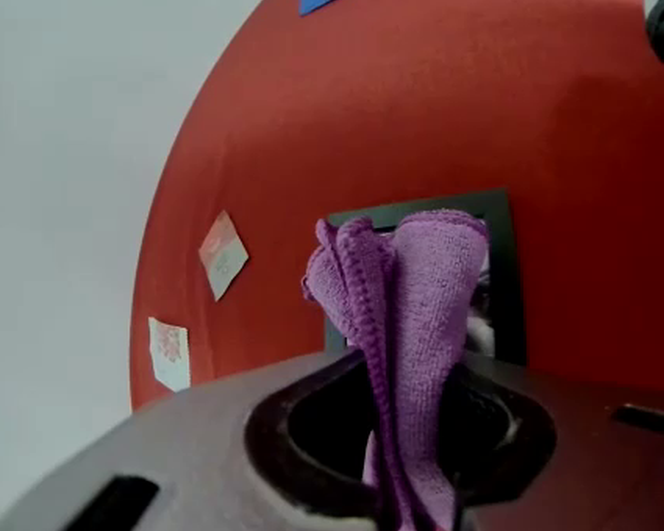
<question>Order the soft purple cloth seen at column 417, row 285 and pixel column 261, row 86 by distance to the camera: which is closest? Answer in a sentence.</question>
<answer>The nearer to the camera, of the soft purple cloth seen at column 417, row 285 and pixel column 261, row 86, is the soft purple cloth seen at column 417, row 285.</answer>
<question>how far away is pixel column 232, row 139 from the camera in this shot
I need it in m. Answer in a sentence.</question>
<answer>Looking through the camera, pixel column 232, row 139 is about 0.274 metres away.</answer>
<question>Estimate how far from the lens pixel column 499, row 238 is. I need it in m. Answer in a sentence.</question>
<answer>The estimated depth of pixel column 499, row 238 from the camera is 0.100 metres.</answer>
